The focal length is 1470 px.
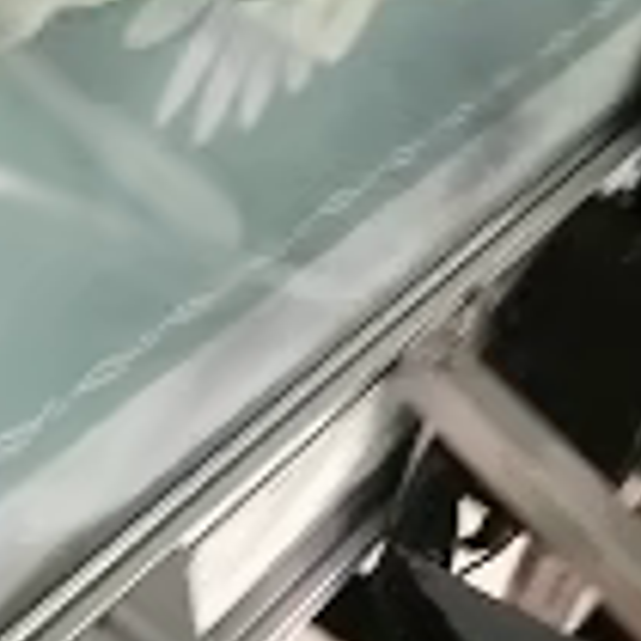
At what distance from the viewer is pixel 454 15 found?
445mm

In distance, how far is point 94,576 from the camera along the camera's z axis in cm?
40.8

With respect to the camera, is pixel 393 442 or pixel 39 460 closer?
pixel 39 460

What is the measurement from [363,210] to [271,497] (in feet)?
0.382

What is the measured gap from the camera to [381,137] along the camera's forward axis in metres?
0.438

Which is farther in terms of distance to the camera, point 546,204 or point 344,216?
point 546,204

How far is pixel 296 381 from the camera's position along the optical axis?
1.561 ft

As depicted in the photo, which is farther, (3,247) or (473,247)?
(473,247)

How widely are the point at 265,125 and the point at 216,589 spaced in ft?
0.667

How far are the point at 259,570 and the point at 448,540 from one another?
4.45 inches

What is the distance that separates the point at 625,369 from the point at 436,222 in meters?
0.097

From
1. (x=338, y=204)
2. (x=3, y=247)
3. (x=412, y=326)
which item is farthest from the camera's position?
(x=412, y=326)

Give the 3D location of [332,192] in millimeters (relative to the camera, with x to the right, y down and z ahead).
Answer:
(3, -37, 427)

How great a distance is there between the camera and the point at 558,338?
22.45 inches

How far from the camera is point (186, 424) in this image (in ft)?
1.371

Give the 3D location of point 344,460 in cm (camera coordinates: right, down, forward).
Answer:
(0.9, 5.4, 56.6)

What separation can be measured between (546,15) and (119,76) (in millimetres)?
247

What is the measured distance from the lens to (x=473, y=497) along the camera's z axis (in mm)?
559

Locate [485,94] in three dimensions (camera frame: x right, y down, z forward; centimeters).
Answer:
(5.4, -7.5, 49.8)

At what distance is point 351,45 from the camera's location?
39.3cm

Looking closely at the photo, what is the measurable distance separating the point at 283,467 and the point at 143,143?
0.617 feet

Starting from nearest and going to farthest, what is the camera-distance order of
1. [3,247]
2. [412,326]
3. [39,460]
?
[3,247] < [39,460] < [412,326]

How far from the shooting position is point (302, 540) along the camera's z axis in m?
0.576
